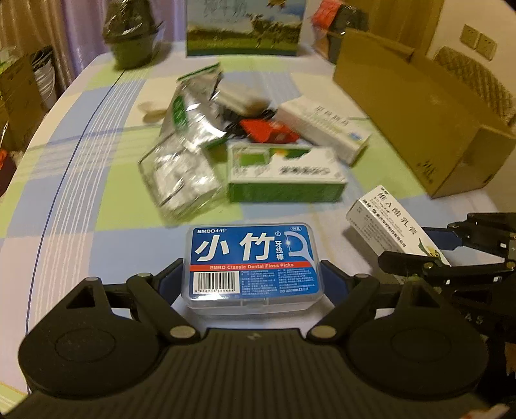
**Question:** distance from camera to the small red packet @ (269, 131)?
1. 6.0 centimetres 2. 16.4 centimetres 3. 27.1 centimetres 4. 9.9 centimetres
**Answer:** 3

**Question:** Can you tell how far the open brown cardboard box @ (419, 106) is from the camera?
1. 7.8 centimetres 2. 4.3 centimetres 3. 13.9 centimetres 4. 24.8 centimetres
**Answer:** 4

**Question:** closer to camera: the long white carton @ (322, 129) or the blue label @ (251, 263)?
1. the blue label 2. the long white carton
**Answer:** 1

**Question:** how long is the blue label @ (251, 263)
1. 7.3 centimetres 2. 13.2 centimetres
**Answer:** 1

